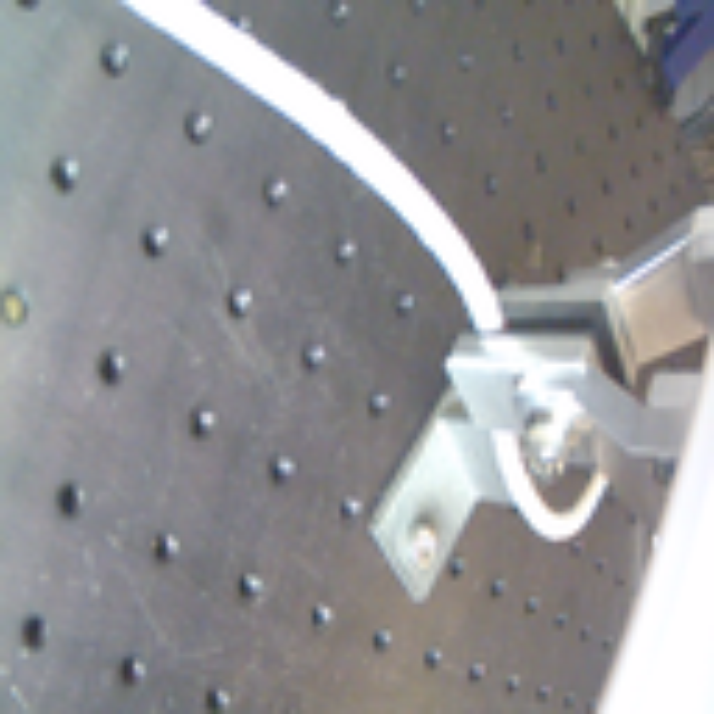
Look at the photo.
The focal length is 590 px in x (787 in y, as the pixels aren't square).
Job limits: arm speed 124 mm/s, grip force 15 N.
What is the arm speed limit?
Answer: 124 mm/s
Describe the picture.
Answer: A white cable runs over a dark surface dotted with a grid of holes and passes through a grey metal fixture fastened to it.
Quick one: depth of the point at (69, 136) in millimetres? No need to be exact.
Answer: 119 mm
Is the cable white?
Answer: Yes, it's white.
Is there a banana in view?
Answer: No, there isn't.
